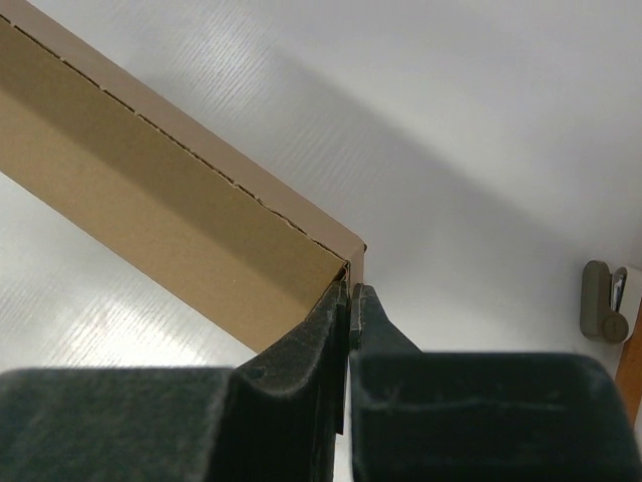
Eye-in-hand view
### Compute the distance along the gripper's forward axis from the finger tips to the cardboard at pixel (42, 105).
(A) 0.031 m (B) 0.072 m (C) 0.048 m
B

